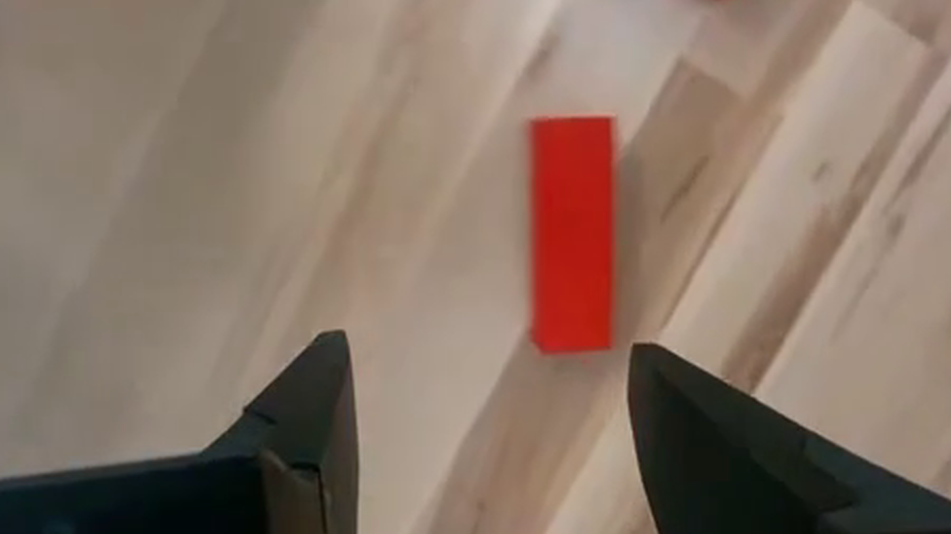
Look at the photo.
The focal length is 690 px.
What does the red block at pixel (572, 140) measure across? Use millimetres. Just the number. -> 26
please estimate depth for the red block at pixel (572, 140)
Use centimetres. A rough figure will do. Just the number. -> 22
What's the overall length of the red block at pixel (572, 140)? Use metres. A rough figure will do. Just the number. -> 0.08
